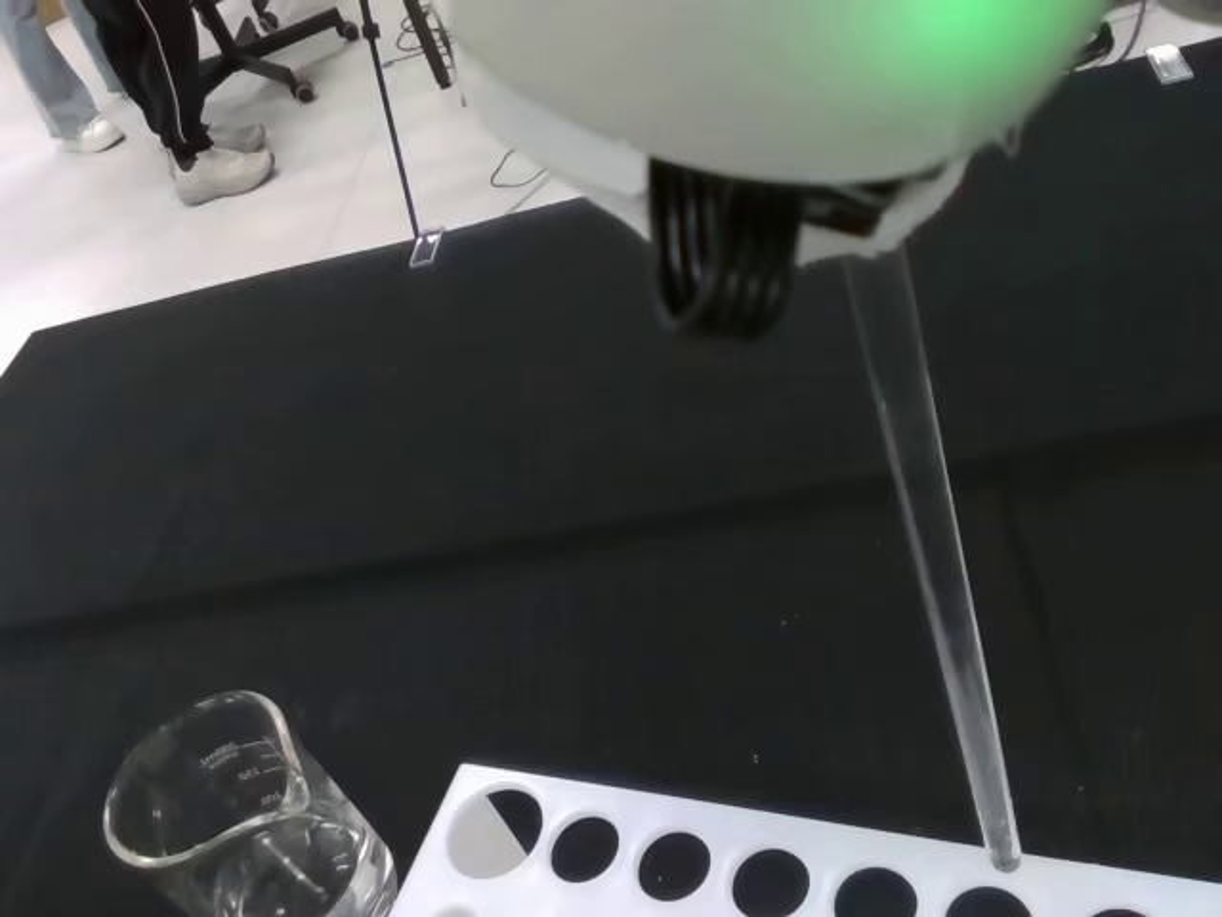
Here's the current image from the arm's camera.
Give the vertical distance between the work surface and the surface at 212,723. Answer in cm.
8.7
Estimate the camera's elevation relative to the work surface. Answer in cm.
39.2
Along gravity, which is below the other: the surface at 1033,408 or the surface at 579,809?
surface at 1033,408
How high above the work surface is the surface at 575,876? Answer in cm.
8.6
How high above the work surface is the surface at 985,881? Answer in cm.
9.0
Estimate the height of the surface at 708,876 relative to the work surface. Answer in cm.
9.2
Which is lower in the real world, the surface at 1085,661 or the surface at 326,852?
surface at 1085,661
